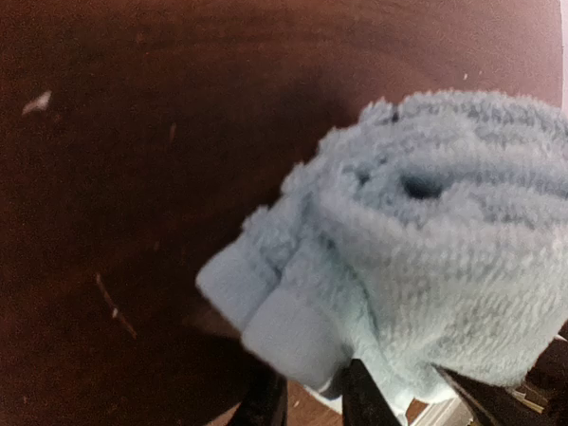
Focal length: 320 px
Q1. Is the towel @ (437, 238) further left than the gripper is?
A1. No.

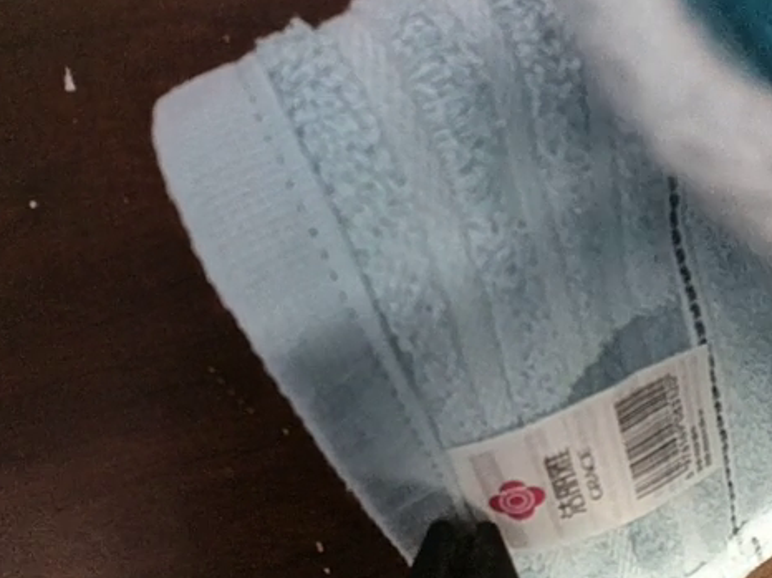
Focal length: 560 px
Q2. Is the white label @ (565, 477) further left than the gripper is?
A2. No.

